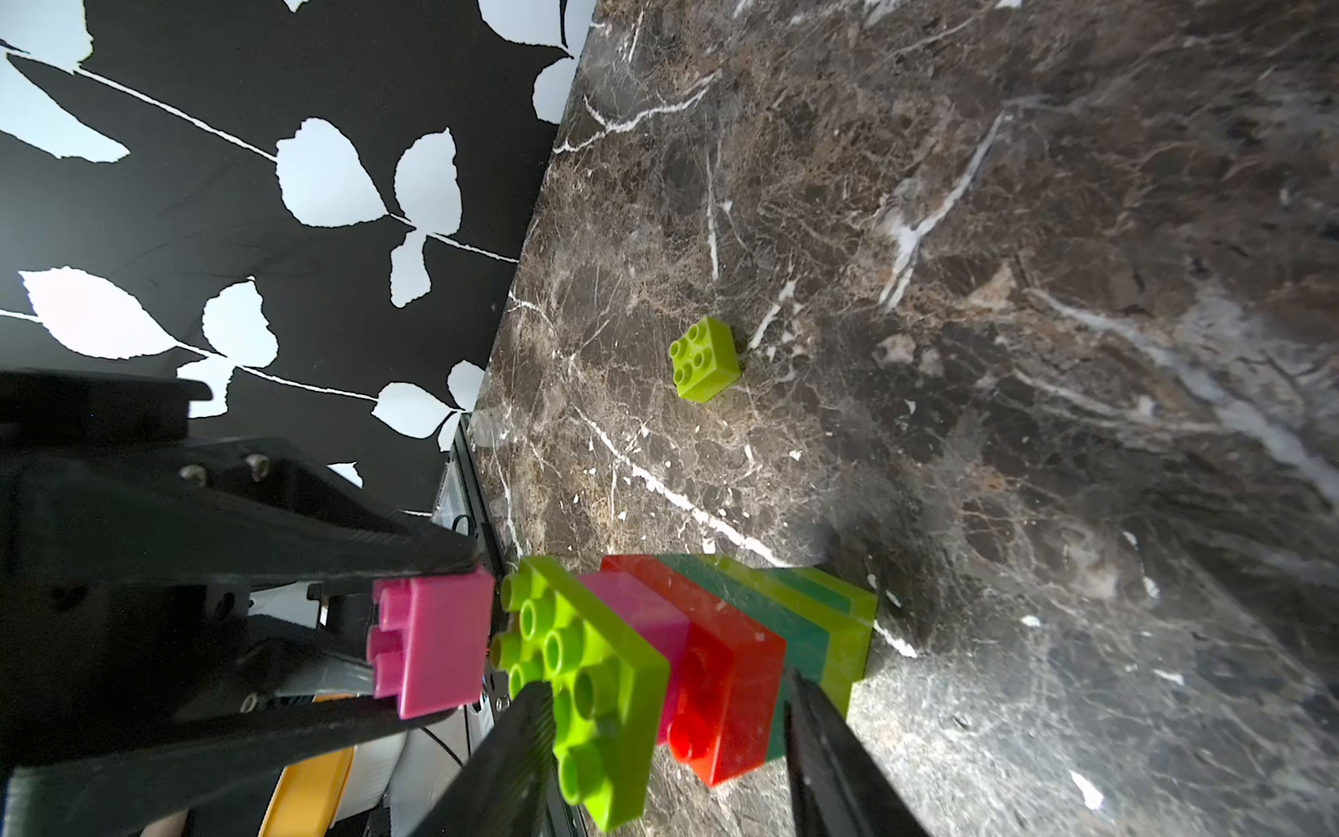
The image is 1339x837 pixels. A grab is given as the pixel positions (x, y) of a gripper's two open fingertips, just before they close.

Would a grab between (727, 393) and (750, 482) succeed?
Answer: No

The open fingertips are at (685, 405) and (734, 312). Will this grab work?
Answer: Yes

